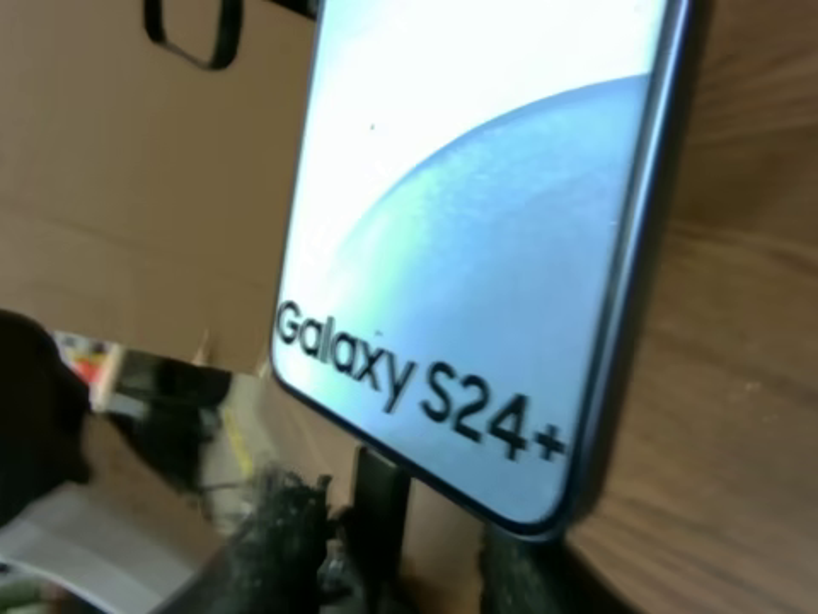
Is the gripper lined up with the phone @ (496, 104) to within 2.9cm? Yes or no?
No.
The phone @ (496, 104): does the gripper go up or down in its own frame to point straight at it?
Up.
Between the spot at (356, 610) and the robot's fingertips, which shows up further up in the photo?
The robot's fingertips.
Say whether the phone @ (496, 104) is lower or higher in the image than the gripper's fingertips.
Higher.
